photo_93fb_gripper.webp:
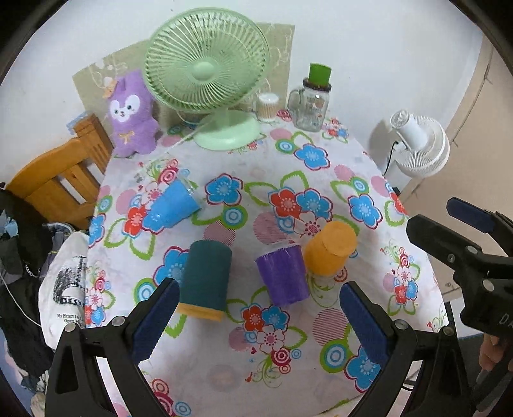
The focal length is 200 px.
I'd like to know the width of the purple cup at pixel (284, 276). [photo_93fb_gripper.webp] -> approx. 57 millimeters
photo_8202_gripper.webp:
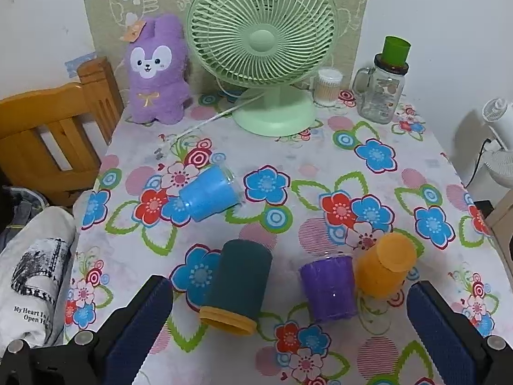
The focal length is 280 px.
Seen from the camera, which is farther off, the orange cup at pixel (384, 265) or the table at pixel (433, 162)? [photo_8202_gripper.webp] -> the table
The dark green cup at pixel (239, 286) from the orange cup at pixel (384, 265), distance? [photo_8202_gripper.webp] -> approx. 164 millimeters
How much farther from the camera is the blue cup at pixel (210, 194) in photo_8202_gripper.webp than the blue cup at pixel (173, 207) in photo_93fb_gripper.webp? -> 78 millimeters
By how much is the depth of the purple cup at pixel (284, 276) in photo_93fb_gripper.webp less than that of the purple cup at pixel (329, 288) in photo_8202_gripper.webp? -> 60 millimeters
